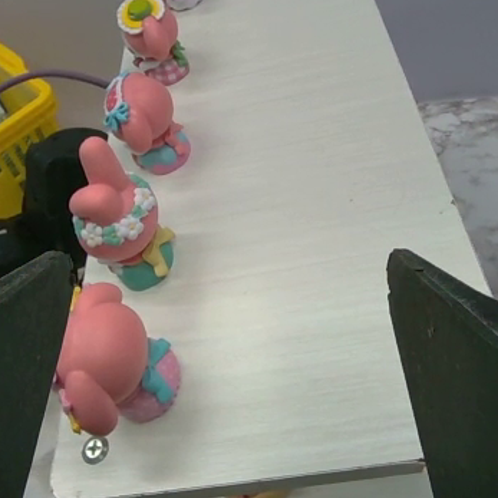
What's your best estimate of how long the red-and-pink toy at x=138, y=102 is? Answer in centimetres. approx. 6.4 centimeters
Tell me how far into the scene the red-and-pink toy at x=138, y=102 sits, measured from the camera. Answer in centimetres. approx. 31.2 centimeters
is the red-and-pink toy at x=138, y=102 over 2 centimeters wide yes
